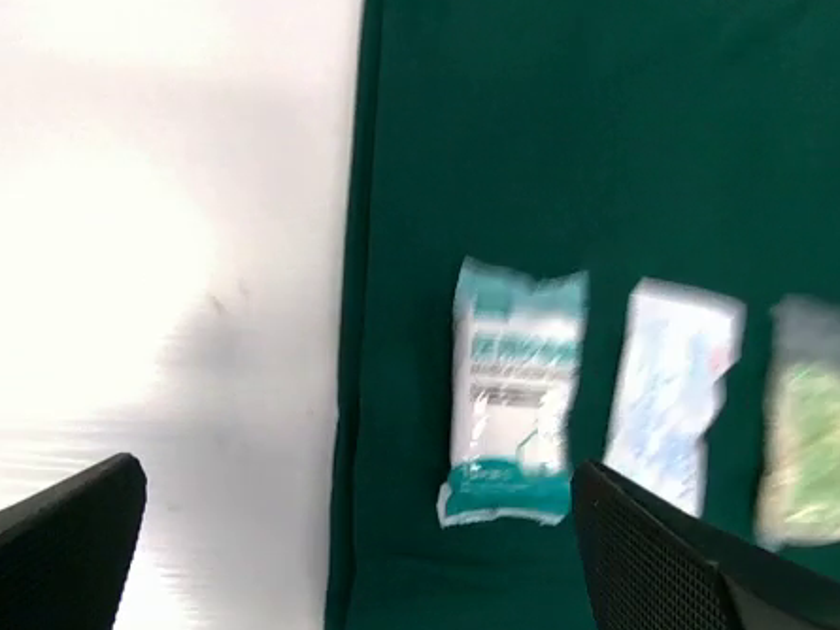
Straight-line distance, gripper fingertips to the teal-and-white gauze dressing packet seen at <520, 323>, in cm? Leave out the unit.
=> 16.2
The white packet seen at <682, 331>: how far in front of the fingers, along the direction the hand points, in cm? Leave out the unit.
=> 15.0
What lateral correction lines the TCP up with the white packet seen at <682, 331>, in cm? Leave out the unit. Positive means right.
=> 13.8
